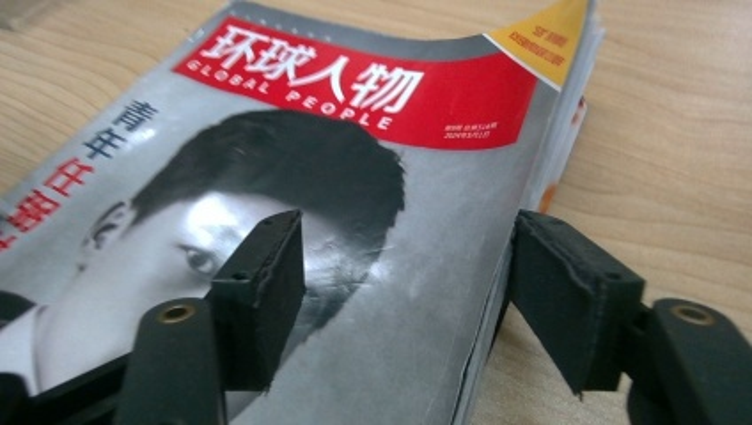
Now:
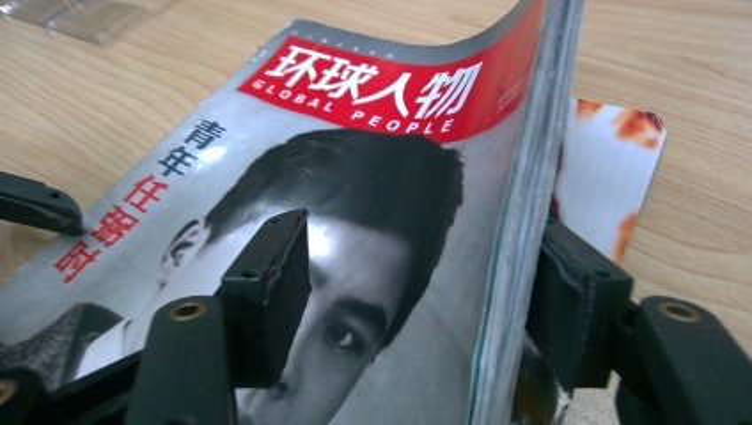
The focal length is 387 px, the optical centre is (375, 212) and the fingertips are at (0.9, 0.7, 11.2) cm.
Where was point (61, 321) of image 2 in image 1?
out of view
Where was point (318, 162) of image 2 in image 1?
[251, 142]
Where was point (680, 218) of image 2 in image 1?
[580, 168]
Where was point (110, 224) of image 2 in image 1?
[28, 208]
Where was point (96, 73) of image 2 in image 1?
[9, 59]
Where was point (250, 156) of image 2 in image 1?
[182, 137]
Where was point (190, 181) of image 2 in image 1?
[118, 163]
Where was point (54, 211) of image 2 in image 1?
out of view
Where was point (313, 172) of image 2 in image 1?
[245, 152]
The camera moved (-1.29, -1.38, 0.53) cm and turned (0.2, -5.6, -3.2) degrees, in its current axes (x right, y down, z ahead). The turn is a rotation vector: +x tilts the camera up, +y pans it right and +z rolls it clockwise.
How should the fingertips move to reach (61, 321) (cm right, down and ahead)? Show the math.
Same point in image 1: out of view, so can't triangulate
Depth: about 14.8 cm
Right of the camera: about -12.2 cm
Down from the camera: about 4.2 cm
From the fingertips = (right, down, depth) - fingertips = (-12.2, 4.2, 14.8) - (0.9, 0.7, 11.2) = (-13.1, 3.5, 3.6) cm
Between the fingers? no
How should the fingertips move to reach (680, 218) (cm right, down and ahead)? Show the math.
Same point in image 1: (580, 168)
Lens distortion: small
Corrected for the turn = (580, 168) rotated by (-0.2, 5.6, 3.2) degrees = (633, 180)
Shift in x = 633 - 680 = -47 px
Pixels from centre = 633 - 375 = 258 px
Depth = (focal length * move right - pixels from centre * move ahead) / shift = (387 * (-1.29) - 258 * 0.53) / (-47) = (-499.23 - 136.74) / (-47) = -635.97 / (-47) = 13.5 cm
Right of the camera: about 10.8 cm
Down from the camera: about 0.2 cm
From the fingertips = (right, down, depth) - fingertips = (10.8, 0.2, 13.5) - (0.9, 0.7, 11.2) = (9.9, -0.5, 2.3) cm
Between the fingers? no
